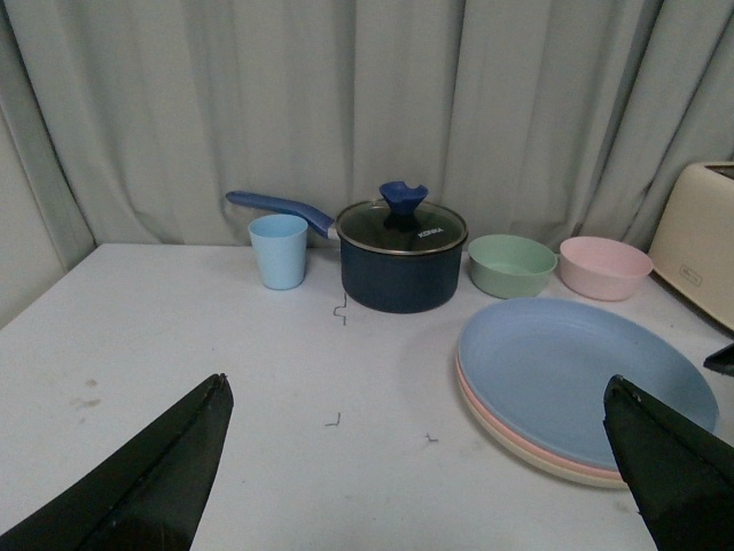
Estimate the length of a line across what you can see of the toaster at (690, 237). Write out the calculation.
Physical size ≈ 18.3 cm
Opposite edges: (690, 164), (690, 301)
Apparent size = 301 - 164 = 137 px
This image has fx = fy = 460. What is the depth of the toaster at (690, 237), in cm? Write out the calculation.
Distance = focal length × physical size / apparent size = 460 × 18.3 / 137 = 61.4 cm
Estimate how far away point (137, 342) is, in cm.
51.8
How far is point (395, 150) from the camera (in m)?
0.614
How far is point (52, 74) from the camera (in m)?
0.553
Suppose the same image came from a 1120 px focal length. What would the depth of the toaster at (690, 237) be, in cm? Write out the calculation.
Distance = focal length × physical size / apparent size = 1120 × 18.3 / 137 = 149.6 cm
